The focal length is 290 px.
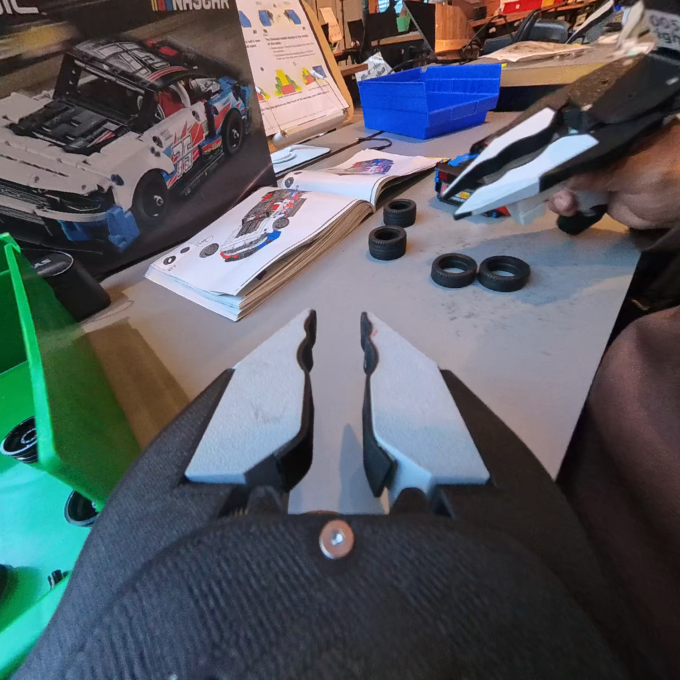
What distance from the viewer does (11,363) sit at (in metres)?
0.271

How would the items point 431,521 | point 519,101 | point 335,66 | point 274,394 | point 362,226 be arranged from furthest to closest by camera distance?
point 519,101
point 335,66
point 362,226
point 274,394
point 431,521

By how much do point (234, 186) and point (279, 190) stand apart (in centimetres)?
7.0

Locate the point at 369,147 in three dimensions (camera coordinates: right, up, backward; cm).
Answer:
(7.0, 45.7, -67.7)

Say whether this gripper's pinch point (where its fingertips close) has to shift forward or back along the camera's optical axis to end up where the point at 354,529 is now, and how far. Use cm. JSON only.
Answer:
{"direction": "back", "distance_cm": 10.1}

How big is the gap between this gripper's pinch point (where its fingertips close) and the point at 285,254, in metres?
0.189

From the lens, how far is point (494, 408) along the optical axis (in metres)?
0.189

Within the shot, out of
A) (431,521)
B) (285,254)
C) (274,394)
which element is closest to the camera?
(431,521)

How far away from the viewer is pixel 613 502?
0.477 ft

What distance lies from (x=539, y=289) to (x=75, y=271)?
459 millimetres

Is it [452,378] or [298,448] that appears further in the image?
[452,378]

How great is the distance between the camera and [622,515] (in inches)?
5.54

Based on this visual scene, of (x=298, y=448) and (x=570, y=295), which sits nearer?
(x=298, y=448)

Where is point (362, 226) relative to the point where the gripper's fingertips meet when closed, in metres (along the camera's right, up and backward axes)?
(0.031, 0.142, -0.243)

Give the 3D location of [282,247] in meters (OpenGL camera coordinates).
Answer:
(-0.065, 0.106, -0.325)

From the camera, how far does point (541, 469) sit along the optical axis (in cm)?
6.5

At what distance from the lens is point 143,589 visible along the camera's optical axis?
4.4 centimetres

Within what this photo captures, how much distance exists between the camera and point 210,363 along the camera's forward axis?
0.817ft

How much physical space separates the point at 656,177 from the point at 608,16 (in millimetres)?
939

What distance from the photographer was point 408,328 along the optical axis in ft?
0.818

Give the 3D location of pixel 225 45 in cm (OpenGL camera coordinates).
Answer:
(-14.5, 37.5, -36.3)

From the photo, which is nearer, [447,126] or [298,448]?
[298,448]

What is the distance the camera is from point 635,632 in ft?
0.398

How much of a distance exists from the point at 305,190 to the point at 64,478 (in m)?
0.485

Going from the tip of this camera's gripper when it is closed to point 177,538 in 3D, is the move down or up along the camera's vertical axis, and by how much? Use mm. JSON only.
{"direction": "down", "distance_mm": 52}

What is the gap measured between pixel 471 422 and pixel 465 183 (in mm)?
271

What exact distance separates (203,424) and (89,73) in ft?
1.423
